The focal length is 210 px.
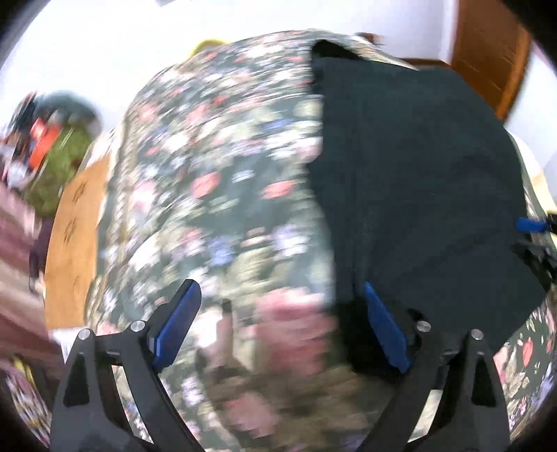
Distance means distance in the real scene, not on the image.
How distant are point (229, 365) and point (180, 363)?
6.7cm

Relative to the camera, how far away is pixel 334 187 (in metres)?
0.16

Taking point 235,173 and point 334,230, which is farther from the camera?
point 235,173

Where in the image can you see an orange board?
(76,226)

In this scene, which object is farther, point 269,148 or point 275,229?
point 269,148

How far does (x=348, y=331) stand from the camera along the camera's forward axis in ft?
0.36

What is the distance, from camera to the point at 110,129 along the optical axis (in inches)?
24.44

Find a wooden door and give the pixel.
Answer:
[487,52]

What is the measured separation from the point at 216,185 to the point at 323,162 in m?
0.11

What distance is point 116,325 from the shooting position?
192 mm

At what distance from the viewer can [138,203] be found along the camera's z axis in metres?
0.32

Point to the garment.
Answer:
[417,191]

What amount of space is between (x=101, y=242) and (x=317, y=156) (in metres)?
0.36

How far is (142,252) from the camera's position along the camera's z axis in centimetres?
24.0

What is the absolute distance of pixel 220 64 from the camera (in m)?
0.45

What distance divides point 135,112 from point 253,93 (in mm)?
334

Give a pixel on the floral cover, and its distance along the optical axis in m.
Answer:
(216, 174), 0.214 m

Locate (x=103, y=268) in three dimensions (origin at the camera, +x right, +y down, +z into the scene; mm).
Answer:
(-292, 73, 260)

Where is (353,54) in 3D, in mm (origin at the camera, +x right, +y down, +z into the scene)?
(120, -276, 251)

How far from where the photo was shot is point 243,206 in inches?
7.15
